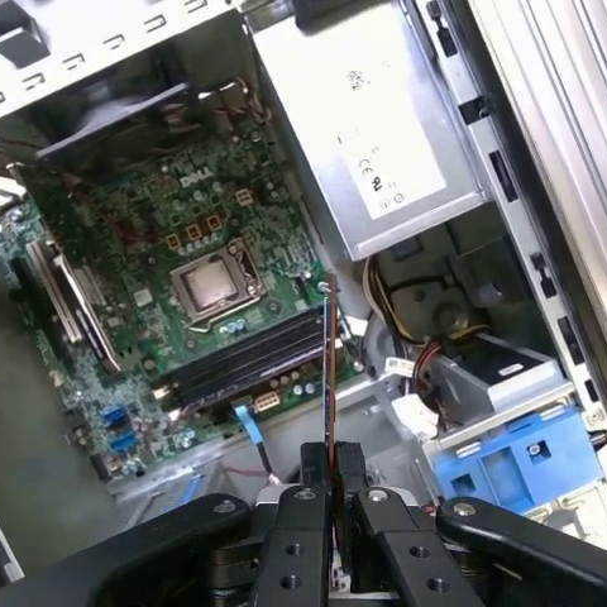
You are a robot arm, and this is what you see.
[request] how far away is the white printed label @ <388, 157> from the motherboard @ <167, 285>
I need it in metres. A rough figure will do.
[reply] 0.22 metres
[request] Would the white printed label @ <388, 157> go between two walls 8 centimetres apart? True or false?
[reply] true
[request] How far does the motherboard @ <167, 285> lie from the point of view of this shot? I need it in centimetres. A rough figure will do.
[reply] 41 centimetres
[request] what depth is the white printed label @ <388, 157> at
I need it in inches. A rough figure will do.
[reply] 10 inches
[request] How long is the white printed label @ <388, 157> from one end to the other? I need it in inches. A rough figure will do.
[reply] 3 inches
